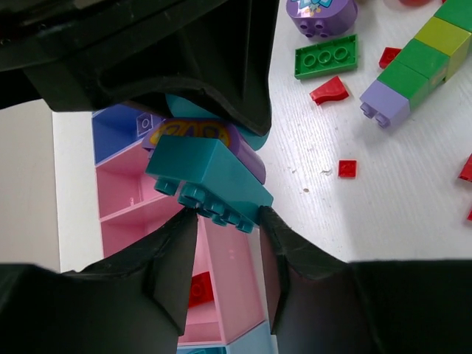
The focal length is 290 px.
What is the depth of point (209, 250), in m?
0.265
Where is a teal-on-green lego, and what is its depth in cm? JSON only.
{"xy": [218, 186], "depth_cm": 11.4}
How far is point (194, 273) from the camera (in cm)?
35.9
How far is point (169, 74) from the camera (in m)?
0.079
